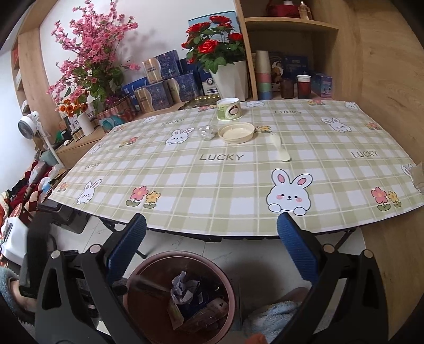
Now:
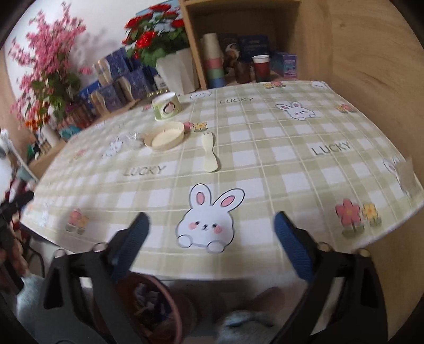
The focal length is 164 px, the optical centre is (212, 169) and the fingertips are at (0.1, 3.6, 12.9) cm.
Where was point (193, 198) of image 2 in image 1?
[275, 178]
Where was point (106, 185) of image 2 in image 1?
[179, 166]
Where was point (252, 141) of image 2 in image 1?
[309, 143]
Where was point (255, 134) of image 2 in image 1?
[310, 139]
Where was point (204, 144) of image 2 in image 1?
[274, 142]
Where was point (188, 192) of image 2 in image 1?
[270, 174]
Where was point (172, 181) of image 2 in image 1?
[253, 166]
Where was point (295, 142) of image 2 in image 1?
[340, 147]
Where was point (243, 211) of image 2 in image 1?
[313, 188]
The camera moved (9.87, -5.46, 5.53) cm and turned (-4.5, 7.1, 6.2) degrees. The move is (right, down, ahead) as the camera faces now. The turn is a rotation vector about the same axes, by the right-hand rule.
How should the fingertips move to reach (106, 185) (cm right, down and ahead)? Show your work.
In image 1: (179, 166)
Lens distortion: too large to triangulate
Depth by eye ≈ 27.6 cm
Right of the camera ≈ -21.1 cm
Down from the camera ≈ 3.1 cm
From the fingertips = (right, down, depth) - fingertips = (-21.1, 3.1, 27.6) - (0.1, 3.6, 12.9) = (-21.2, -0.5, 14.7) cm
Is that point where the fingertips would close? no
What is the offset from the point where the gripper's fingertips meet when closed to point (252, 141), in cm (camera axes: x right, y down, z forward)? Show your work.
In image 1: (309, 143)
Lens distortion: too large to triangulate
Depth by eye ≈ 27.9 cm
Right of the camera ≈ 7.0 cm
Down from the camera ≈ -5.0 cm
From the fingertips = (right, down, depth) - fingertips = (7.0, -5.0, 27.9) - (0.1, 3.6, 12.9) = (6.9, -8.6, 15.0) cm
Is that point where the fingertips would close? no
